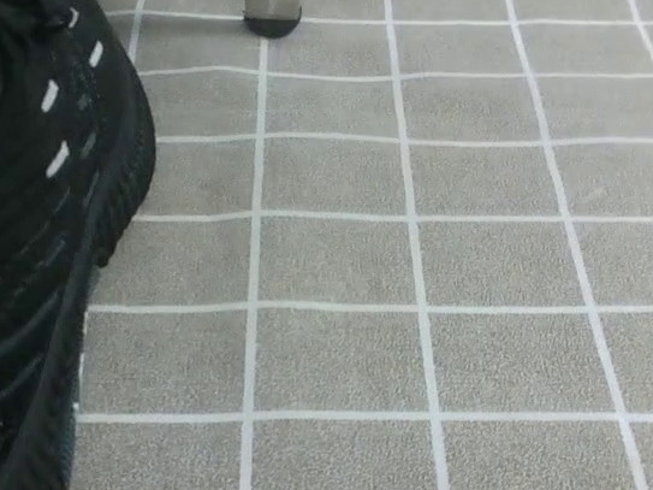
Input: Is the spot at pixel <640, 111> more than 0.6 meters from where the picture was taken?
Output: no
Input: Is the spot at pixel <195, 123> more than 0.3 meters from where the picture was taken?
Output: yes
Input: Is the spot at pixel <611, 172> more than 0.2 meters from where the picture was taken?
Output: yes
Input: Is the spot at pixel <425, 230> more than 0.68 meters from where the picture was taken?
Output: no
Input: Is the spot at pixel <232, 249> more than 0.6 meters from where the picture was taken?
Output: no
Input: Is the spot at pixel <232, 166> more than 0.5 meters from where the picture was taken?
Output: no
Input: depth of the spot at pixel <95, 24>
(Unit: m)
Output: 0.345
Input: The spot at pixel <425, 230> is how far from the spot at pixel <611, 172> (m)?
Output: 0.068
